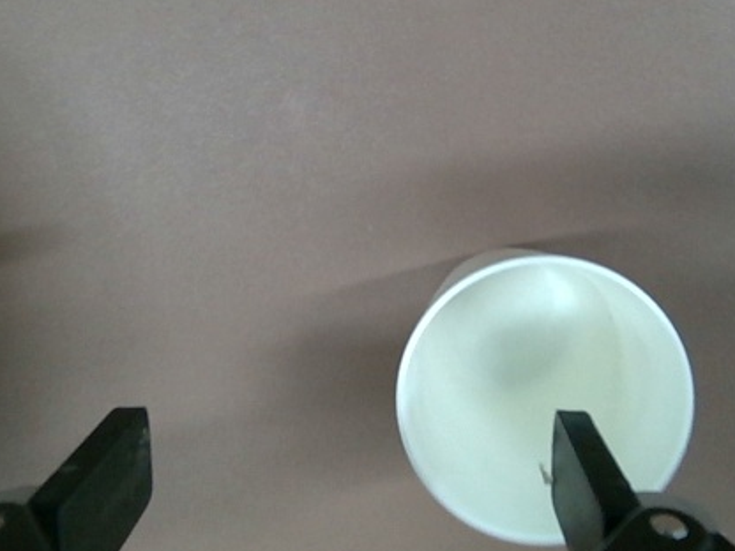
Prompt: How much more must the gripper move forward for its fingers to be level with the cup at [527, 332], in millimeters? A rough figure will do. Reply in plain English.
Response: About 93 millimeters, forward only.

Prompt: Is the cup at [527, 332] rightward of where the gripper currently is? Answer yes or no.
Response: yes

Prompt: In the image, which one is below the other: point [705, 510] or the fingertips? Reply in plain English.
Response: In the image, point [705, 510] is below the fingertips.

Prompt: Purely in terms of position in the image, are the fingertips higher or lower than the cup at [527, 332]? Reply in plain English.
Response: In the image, the fingertips appear lower than the cup at [527, 332].

